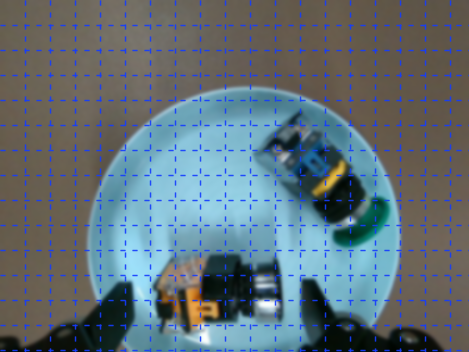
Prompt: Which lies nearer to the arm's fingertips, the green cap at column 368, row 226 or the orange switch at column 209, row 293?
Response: the orange switch

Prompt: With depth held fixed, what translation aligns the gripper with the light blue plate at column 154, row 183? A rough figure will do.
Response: 4 cm to the left, then 6 cm up

